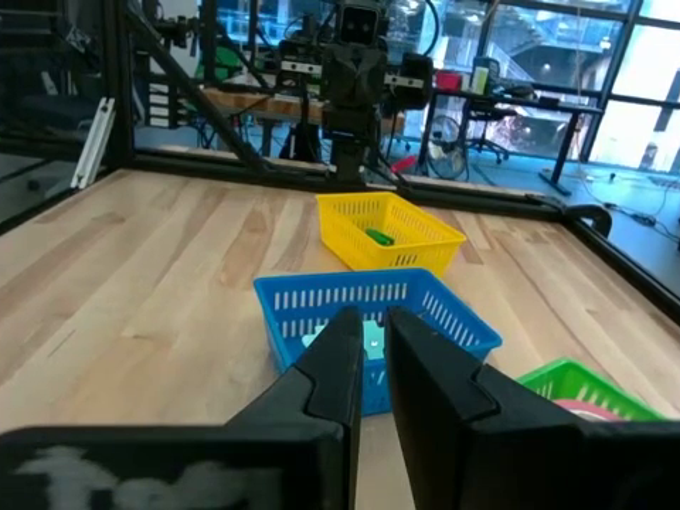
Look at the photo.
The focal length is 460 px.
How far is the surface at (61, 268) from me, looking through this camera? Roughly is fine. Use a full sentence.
The distance between the lens and the surface at (61, 268) is 0.43 m.
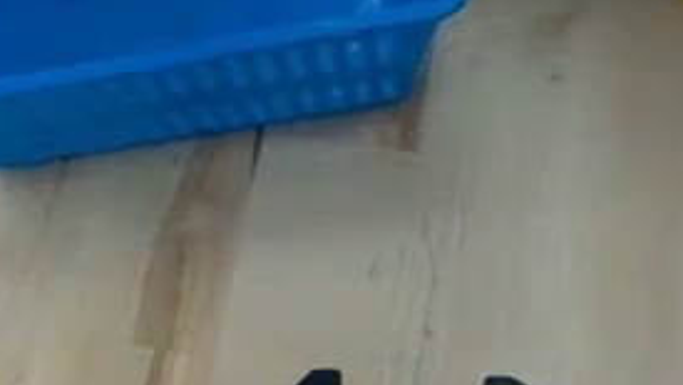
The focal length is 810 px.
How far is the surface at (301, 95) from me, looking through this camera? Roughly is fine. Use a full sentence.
The distance between the lens and the surface at (301, 95) is 0.23 m.
